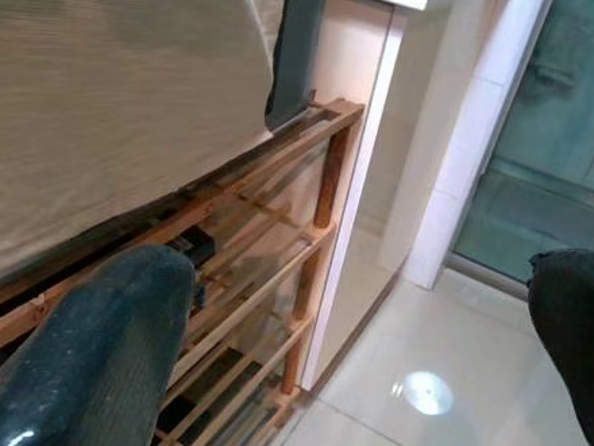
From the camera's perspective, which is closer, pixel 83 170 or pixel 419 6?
pixel 83 170

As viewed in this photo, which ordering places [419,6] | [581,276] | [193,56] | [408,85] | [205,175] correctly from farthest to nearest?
1. [408,85]
2. [419,6]
3. [205,175]
4. [193,56]
5. [581,276]

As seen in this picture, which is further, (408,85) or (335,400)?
(335,400)

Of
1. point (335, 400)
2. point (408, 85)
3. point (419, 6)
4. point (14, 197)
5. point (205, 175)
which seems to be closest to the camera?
point (14, 197)

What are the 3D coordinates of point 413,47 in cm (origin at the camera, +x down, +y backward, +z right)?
(-21.8, -67.1, 14.5)

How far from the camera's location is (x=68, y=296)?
74 millimetres

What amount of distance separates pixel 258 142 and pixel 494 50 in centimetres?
71.6

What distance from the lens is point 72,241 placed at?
33.9 centimetres

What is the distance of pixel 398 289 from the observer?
1.291 m

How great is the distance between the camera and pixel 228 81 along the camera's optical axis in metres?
0.412

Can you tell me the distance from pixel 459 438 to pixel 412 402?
4.08 inches

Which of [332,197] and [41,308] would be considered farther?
[332,197]

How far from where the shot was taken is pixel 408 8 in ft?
1.980

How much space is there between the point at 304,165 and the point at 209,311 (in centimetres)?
22.1

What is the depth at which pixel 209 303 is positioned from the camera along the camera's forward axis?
0.634m

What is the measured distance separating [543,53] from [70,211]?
3.643 ft

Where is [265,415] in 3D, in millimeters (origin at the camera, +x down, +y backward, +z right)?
(321, -923, -53)

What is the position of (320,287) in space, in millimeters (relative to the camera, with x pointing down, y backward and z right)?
(97, -835, 36)

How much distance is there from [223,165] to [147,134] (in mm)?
126

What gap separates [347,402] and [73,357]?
1.013m

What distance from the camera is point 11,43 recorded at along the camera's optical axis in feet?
0.834

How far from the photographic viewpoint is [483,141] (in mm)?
1099

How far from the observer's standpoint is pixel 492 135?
1101 millimetres
